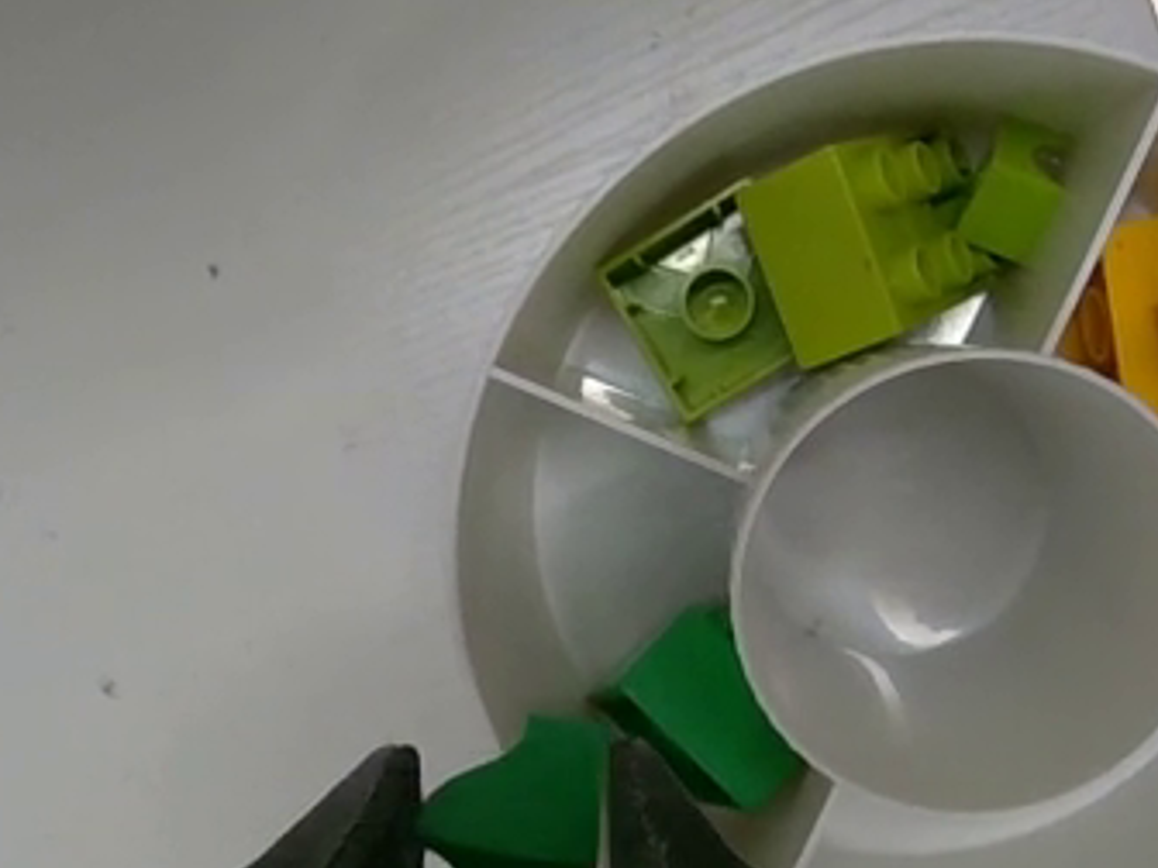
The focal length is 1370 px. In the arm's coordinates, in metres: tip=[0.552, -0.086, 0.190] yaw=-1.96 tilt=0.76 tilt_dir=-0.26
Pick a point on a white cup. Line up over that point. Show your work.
White cup: at (980, 542)
Spot straight below the gripper: (535, 739)
Error right in the image ≈ 0.071 m
Error up in the image ≈ 0.014 m
Image right, in the arm's axes = (cos(yaw), sin(yaw)) = (cos(-1.96), sin(-1.96)) = (-0.379, -0.925)
Image up, in the arm's axes = (-sin(yaw), cos(yaw)) = (0.925, -0.379)
Move = error right · image right + error up · image up = 0.071 · (-0.379, -0.925) + 0.014 · (0.925, -0.379) = (-0.014, -0.071) m
Target = tip + move = (0.552, -0.086) + (-0.014, -0.071) = (0.538, -0.157) m
Distance to move = √((-0.014)² + (-0.071)²) = 0.072 m
Lined up already (within 0.02 m)? 0.072 ≥ 0.02, so no
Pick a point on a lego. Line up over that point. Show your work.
Lego: at (680, 697)
Spot straight below the gripper: (535, 739)
Error right in the image ≈ 0.015 m
Error up in the image ≈ -0.008 m, ignoring height (the point only appears above the landing spot because of the viewpoint)
Image right, in the arm's axes = (cos(yaw), sin(yaw)) = (cos(-1.96), sin(-1.96)) = (-0.379, -0.925)
Image up, in the arm's axes = (-sin(yaw), cos(yaw)) = (0.925, -0.379)
Move = error right · image right + error up · image up = 0.015 · (-0.379, -0.925) + (-0.008) · (0.925, -0.379) = (-0.013, -0.011) m
Target = tip + move = (0.552, -0.086) + (-0.013, -0.011) = (0.539, -0.097) m
Distance to move = √((-0.013)² + (-0.011)²) = 0.017 m
Lined up already (within 0.02 m)? 0.017 < 0.02, so yes
